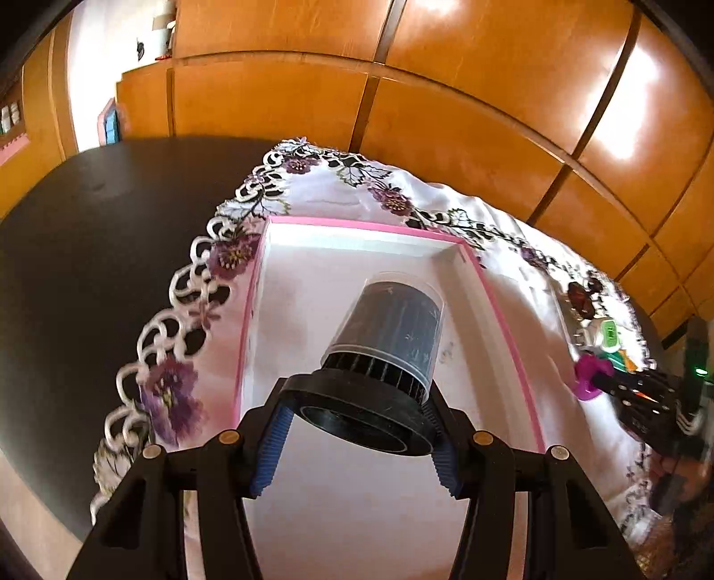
Please compute the straight-line distance between point <173, 420> and point <222, 283>. In inches, please. Round it. Leave out the unit. 4
Point <282, 323> is how far from the camera in inches? Round it. Leave out the unit. 7
Tell me the distance from the viewpoint to point <222, 283>. In inches, please. Round it. Leave out the unit. 8
I need to know which is nearer the camera, point <510, 384> or point <449, 196>. point <510, 384>
Tell me the distance from the camera to point <153, 400>. In inches, please. Round it. Leave out the unit. 5
